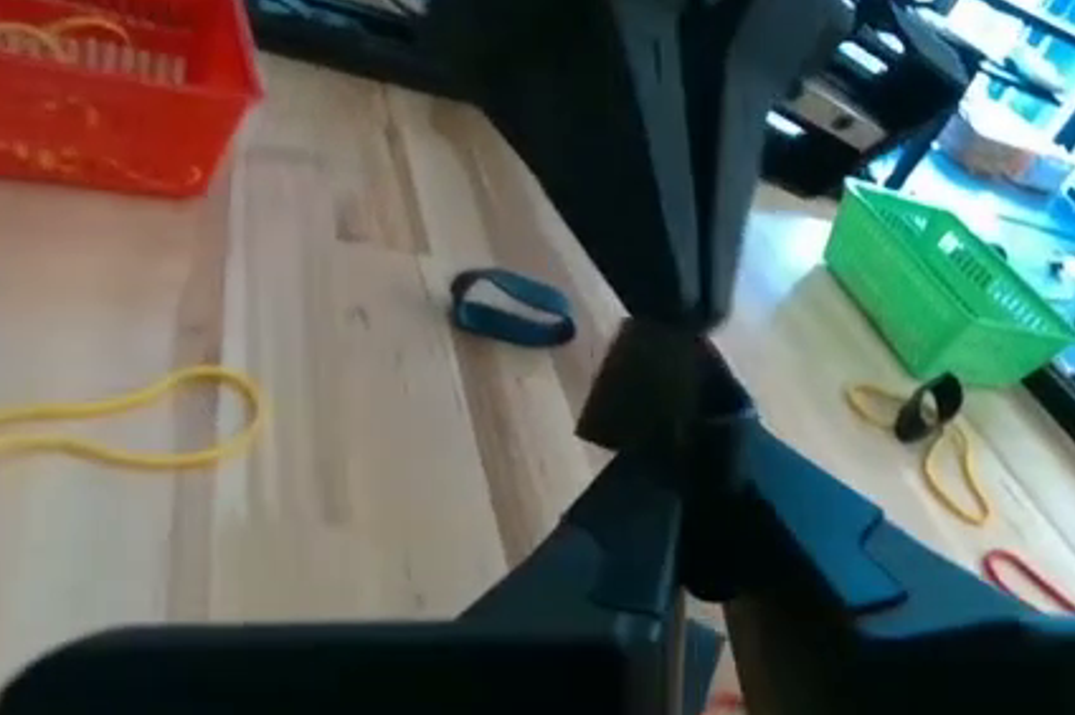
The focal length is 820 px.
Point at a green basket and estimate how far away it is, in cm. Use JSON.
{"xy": [964, 320], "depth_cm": 46.5}
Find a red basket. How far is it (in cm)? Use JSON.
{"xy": [19, 57], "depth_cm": 28.0}
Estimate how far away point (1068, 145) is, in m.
4.60
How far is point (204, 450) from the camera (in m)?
0.25
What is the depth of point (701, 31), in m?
0.16
